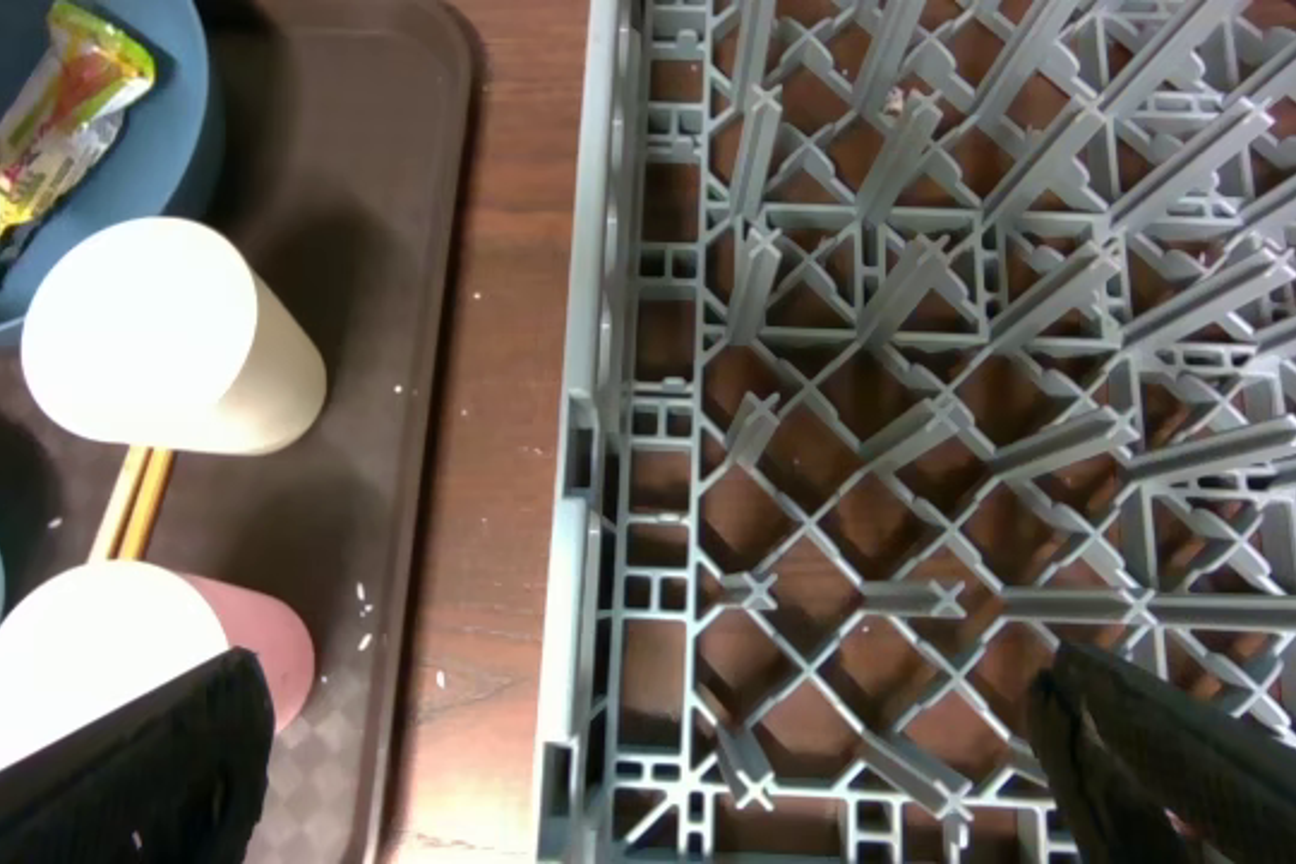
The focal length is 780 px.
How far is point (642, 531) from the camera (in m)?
0.31
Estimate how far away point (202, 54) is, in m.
0.31
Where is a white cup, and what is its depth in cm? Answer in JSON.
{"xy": [171, 356], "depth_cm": 24.5}
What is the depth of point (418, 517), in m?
0.32
